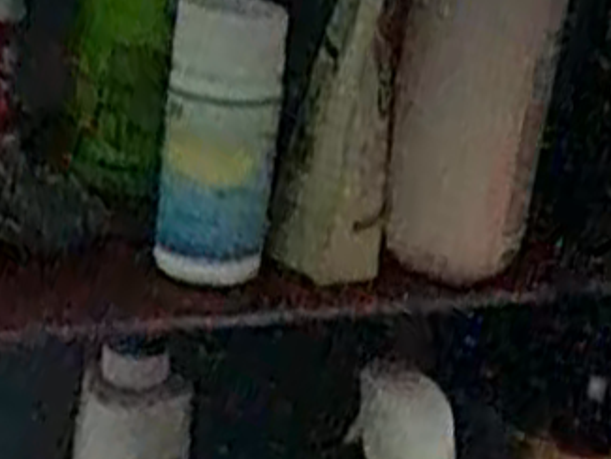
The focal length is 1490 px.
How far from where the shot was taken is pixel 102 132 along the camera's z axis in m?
0.688

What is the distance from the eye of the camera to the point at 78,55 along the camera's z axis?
2.280 feet

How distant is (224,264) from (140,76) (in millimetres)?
90

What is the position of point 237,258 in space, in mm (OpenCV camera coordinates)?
(-29, 13, 644)

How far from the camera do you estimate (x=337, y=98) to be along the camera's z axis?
63.1cm

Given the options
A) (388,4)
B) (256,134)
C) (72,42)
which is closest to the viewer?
(388,4)

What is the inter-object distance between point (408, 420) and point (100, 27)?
0.225 meters

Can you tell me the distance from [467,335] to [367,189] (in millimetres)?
105

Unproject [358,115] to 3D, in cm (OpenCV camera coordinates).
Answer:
(2.2, -4.7, 62.1)

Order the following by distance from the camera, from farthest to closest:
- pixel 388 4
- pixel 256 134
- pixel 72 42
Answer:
1. pixel 72 42
2. pixel 256 134
3. pixel 388 4

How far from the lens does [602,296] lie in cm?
65.5

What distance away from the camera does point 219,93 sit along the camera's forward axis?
0.621 m

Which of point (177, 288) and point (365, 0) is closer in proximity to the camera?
point (365, 0)

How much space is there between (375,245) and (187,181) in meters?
0.093

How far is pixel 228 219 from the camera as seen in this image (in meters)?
0.641

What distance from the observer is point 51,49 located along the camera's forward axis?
713 millimetres

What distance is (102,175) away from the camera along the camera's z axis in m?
0.691

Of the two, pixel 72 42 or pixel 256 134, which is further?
pixel 72 42

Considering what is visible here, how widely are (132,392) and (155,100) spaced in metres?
0.181

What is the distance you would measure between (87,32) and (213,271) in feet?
0.432

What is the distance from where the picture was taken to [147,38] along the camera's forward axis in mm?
645

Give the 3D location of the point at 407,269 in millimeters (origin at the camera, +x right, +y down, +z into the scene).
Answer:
(47, 19, 693)
